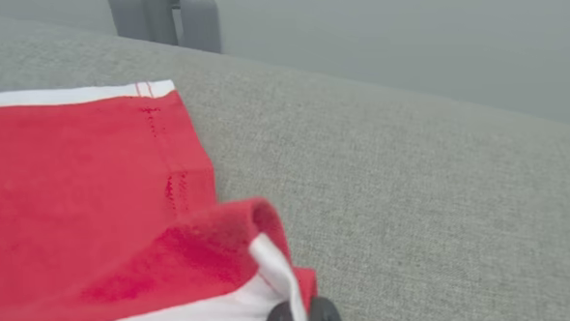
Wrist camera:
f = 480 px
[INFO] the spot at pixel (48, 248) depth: 0.156 metres.
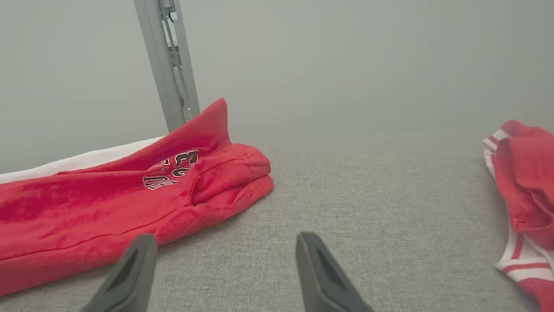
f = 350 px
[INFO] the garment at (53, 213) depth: 0.227 metres.
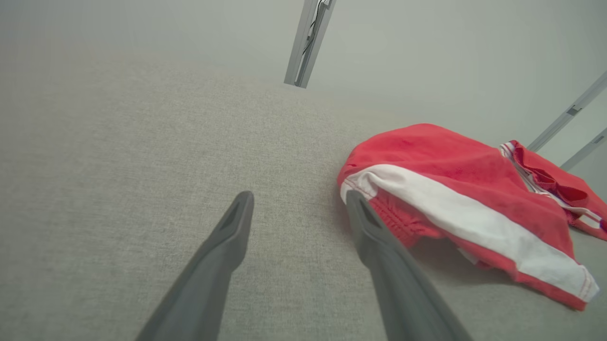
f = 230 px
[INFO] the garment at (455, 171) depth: 0.201 metres.
